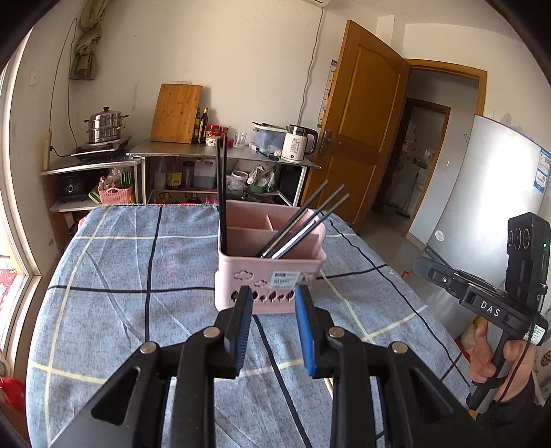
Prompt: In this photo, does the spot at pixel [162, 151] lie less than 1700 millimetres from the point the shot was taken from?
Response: Yes

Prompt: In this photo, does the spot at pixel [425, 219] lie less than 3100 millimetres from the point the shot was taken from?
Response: Yes

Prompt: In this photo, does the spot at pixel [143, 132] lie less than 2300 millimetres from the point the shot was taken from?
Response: Yes

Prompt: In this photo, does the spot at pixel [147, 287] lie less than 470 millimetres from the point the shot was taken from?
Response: Yes

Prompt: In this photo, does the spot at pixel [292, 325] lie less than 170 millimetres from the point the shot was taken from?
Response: No

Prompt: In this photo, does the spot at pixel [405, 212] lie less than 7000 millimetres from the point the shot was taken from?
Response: Yes

